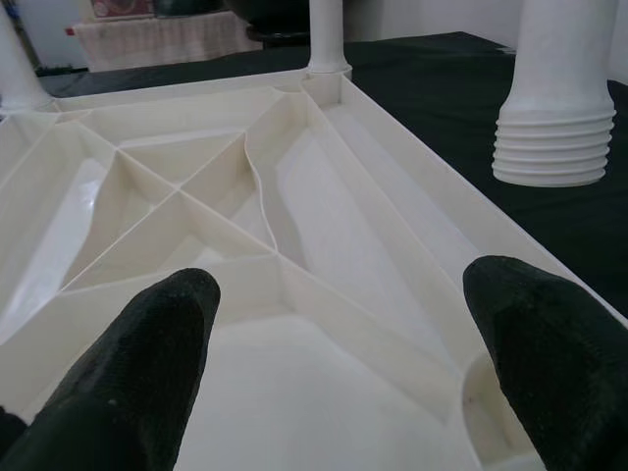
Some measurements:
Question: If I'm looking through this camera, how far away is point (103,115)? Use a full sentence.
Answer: Along the camera's viewing axis, point (103,115) is 30.8 cm out.

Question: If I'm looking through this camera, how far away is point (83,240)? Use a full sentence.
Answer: Along the camera's viewing axis, point (83,240) is 20.7 cm out.

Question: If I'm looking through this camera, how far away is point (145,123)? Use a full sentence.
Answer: Along the camera's viewing axis, point (145,123) is 31.5 cm out.

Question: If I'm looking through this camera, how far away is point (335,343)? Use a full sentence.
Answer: Along the camera's viewing axis, point (335,343) is 16.1 cm out.

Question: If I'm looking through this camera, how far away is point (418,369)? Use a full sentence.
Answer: Along the camera's viewing axis, point (418,369) is 14.0 cm out.

